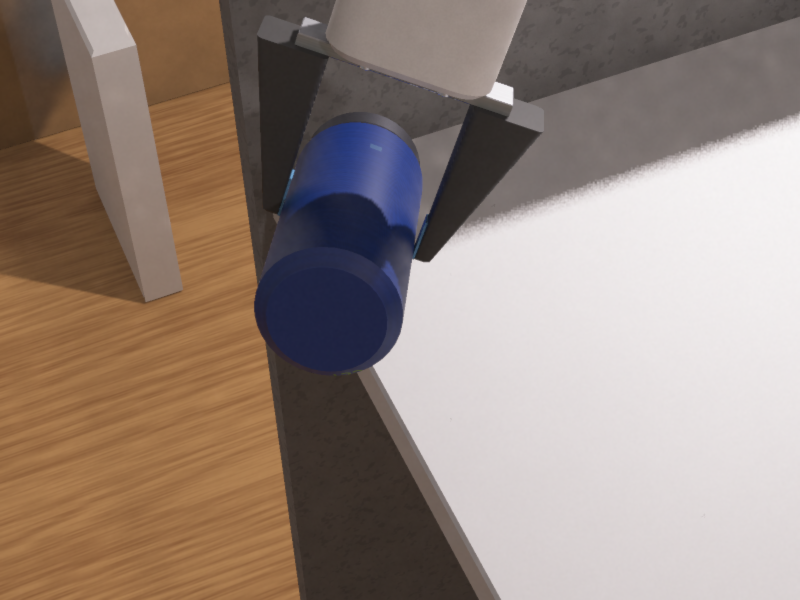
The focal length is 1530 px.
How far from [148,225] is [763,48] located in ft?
2.632

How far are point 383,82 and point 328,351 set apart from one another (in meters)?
0.273

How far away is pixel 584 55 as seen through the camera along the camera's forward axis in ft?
2.996

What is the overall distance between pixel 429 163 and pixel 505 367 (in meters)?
0.157

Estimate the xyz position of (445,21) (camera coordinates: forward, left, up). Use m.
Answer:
(0.604, -0.018, 0.110)

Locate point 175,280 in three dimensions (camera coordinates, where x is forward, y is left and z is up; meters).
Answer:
(1.658, 0.244, 0.021)

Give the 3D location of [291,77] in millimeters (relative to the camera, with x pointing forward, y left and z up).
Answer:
(636, 45, 93)

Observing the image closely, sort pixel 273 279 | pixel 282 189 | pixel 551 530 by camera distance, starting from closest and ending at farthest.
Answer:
pixel 273 279 → pixel 282 189 → pixel 551 530

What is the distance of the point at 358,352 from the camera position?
0.628 metres

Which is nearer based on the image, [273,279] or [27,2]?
[273,279]

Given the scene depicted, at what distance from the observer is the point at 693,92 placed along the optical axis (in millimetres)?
925

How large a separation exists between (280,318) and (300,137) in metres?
0.083

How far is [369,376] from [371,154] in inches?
5.98

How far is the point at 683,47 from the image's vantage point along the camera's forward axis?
37.21 inches

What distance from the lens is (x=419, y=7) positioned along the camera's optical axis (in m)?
0.602

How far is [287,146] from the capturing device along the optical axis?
65.6cm

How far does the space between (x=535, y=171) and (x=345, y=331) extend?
29.2cm

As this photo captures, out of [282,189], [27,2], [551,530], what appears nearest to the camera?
[282,189]

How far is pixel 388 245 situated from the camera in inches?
24.95

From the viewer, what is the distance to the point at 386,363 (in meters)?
0.792

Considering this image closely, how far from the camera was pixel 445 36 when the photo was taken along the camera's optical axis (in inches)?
23.90

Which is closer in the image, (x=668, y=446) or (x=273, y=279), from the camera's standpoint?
(x=273, y=279)

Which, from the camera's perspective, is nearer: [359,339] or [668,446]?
[359,339]
